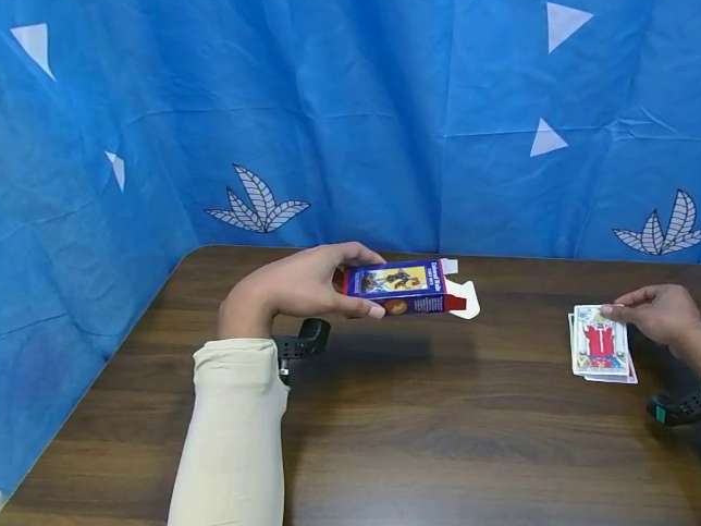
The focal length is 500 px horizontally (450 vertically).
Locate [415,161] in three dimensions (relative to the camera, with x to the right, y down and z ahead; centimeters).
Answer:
(8.4, -14.7, 64.3)

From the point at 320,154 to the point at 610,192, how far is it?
38.9cm

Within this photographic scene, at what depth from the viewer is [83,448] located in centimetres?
54.8

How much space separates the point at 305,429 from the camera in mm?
536

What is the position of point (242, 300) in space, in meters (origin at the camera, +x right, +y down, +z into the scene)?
(-0.087, 0.034, 0.435)

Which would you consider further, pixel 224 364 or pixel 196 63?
pixel 196 63

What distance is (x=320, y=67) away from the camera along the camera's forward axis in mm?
581

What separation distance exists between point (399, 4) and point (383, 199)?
0.281m

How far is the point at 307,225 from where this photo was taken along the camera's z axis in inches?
30.02

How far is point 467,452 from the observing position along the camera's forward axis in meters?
0.495

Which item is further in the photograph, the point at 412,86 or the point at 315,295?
the point at 412,86

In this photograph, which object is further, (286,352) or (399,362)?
(399,362)

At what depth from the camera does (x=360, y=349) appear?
1.992 ft

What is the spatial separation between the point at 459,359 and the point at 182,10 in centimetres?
52.7

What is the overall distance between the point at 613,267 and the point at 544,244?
0.372 ft

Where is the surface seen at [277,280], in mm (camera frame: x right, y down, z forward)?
(-62, 17, 449)

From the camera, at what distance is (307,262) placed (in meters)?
0.475

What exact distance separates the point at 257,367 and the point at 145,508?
204 mm

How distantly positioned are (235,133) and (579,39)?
0.431 m

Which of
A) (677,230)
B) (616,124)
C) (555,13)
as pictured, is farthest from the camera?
(677,230)

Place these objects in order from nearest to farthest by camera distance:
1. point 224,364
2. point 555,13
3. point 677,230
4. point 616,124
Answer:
point 224,364, point 555,13, point 616,124, point 677,230

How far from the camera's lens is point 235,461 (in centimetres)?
39.8

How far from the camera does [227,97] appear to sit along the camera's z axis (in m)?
0.638
